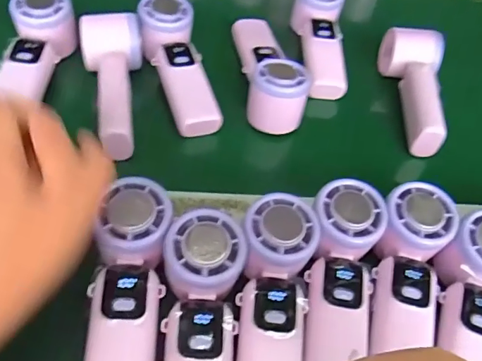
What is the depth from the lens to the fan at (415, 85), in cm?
50.8
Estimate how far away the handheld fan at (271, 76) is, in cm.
50.2
